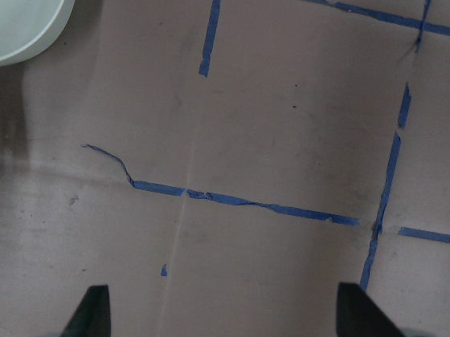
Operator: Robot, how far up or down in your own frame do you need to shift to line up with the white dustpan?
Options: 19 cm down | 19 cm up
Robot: 19 cm up
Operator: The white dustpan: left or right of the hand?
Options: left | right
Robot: left
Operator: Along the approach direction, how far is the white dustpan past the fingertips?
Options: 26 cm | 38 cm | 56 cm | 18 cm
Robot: 26 cm
